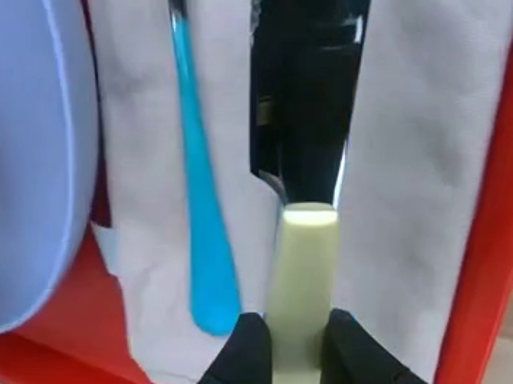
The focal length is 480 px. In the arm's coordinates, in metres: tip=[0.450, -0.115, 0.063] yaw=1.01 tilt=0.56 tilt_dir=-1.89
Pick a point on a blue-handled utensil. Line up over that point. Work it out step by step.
Blue-handled utensil: at (200, 205)
Spot straight below the gripper: (351, 255)
Gap right in the picture ≈ -0.053 m
Gap up in the picture ≈ 0.006 m
Picture right, in the arm's axes = (cos(yaw), sin(yaw)) = (cos(1.01), sin(1.01)) = (0.532, 0.847)
Picture up, in the arm's axes = (-sin(yaw), cos(yaw)) = (-0.847, 0.532)
Move = gap right × picture right + gap up × picture up = -0.053 × (0.532, 0.847) + 0.006 × (-0.847, 0.532) = (-0.033, -0.042) m
New position = tip + move = (0.450, -0.115) + (-0.033, -0.042) = (0.417, -0.157) m
Length of the move = √((-0.033)² + (-0.042)²) = 0.053 m
Lined up before moving (within 0.02 m)? 0.053 ≥ 0.02, so no
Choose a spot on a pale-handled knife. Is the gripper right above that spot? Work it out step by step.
Pale-handled knife: at (301, 278)
Spot straight below the gripper: (351, 255)
Gap right in the picture ≈ 0.005 m, after correcting for the viewing angle (in raw pixels, the point is left of the landing spot)
Gap up in the picture ≈ 0.018 m, after correcting for the viewing angle (in raw pixels, the point is below the landing spot)
Picture right, in the arm's axes = (cos(yaw), sin(yaw)) = (cos(1.01), sin(1.01)) = (0.532, 0.847)
Picture up, in the arm's axes = (-sin(yaw), cos(yaw)) = (-0.847, 0.532)
Move = gap right × picture right + gap up × picture up = 0.005 × (0.532, 0.847) + 0.018 × (-0.847, 0.532) = (-0.013, 0.014) m
New position = tip + move = (0.450, -0.115) + (-0.013, 0.014) = (0.437, -0.101) m
Length of the move = √((-0.013)² + 0.014²) = 0.019 m
Lined up (within 0.02 m)? 0.019 < 0.02, so yes
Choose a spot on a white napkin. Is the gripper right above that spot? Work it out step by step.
White napkin: at (420, 159)
Spot straight below the gripper: (351, 255)
Gap right in the picture ≈ 0.014 m
Gap up in the picture ≈ 0.032 m
Picture right, in the arm's axes = (cos(yaw), sin(yaw)) = (cos(1.01), sin(1.01)) = (0.532, 0.847)
Picture up, in the arm's axes = (-sin(yaw), cos(yaw)) = (-0.847, 0.532)
Move = gap right × picture right + gap up × picture up = 0.014 × (0.532, 0.847) + 0.032 × (-0.847, 0.532) = (-0.020, 0.029) m
New position = tip + move = (0.450, -0.115) + (-0.020, 0.029) = (0.430, -0.086) m
Length of the move = √((-0.020)² + 0.029²) = 0.035 m
Lined up (within 0.02 m)? 0.035 ≥ 0.02, so no
